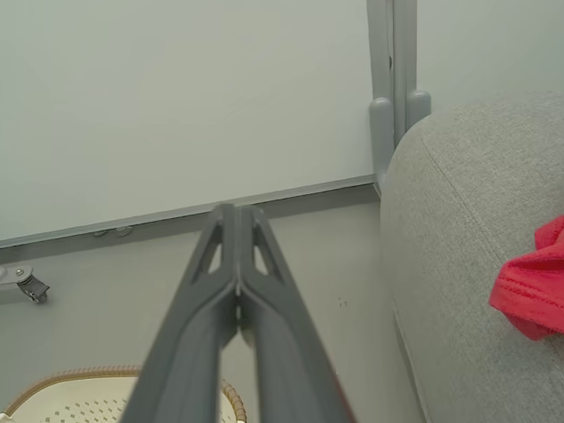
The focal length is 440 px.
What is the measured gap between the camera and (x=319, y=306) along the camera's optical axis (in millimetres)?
731

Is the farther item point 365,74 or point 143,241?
point 143,241

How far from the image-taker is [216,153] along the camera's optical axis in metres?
0.834

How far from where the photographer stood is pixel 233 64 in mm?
738

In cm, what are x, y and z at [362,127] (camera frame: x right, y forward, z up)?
(14.7, 82.7, 15.7)

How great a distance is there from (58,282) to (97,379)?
47.1 centimetres

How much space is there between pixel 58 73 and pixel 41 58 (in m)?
0.038

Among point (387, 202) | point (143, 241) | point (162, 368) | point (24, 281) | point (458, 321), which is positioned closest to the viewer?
point (162, 368)

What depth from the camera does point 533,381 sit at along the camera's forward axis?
0.886 feet

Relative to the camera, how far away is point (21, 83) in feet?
2.364

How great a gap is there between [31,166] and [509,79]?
0.906 m

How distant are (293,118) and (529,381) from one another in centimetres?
61.0

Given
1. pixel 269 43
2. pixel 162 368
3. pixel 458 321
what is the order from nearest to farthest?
pixel 162 368
pixel 458 321
pixel 269 43

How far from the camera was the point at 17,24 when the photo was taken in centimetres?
66.3

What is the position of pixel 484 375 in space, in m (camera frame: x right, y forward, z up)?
(0.128, 0.304, -0.105)

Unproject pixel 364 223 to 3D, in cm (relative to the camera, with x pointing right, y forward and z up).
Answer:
(15.8, 87.9, -2.3)

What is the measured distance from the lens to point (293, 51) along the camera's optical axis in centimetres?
73.6

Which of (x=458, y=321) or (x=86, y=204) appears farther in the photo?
(x=86, y=204)

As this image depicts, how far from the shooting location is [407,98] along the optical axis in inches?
31.28

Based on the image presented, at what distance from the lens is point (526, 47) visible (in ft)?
2.508

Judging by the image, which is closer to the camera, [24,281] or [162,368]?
[162,368]

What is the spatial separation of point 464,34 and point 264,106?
0.350m

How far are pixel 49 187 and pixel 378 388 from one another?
707mm
